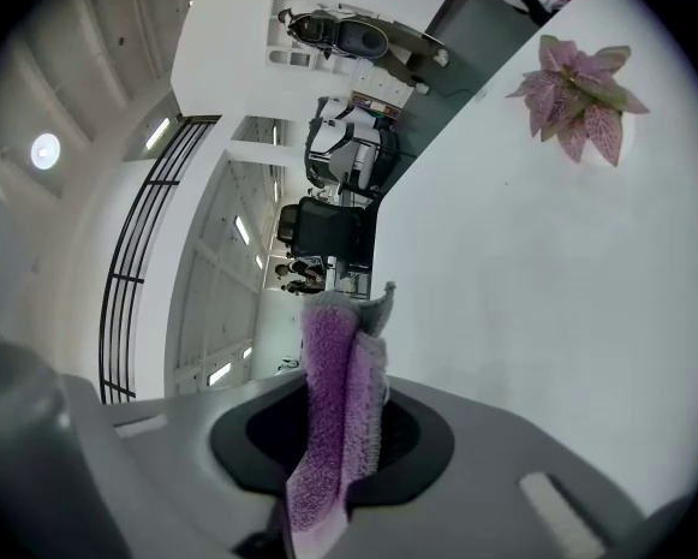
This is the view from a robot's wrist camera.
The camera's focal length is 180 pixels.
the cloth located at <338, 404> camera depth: 0.07 m
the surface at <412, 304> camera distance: 0.28 m
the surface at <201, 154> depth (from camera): 1.92 m
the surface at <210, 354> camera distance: 3.01 m
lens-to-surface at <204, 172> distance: 1.92 m
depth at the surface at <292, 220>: 1.48 m
